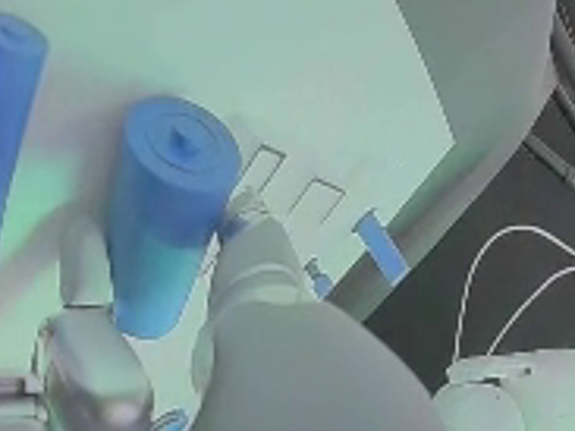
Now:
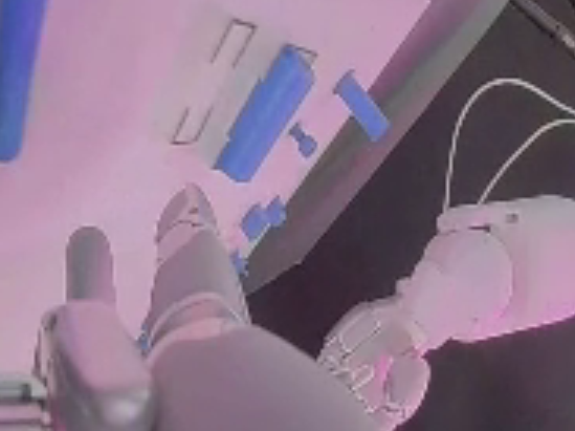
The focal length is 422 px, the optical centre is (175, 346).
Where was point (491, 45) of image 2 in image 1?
[502, 188]
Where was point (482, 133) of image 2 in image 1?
[494, 282]
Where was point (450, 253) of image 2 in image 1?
[460, 407]
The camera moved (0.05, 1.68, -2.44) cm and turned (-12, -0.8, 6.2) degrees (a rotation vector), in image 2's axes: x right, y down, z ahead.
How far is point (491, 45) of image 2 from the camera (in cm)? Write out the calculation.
Match in image 1: (502, 188)
Lens distortion: too large to triangulate
Depth ≈ 52.3 cm
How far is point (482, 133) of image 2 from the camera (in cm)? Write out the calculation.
Match in image 1: (494, 282)
Lens distortion: too large to triangulate
Depth ≈ 57.6 cm
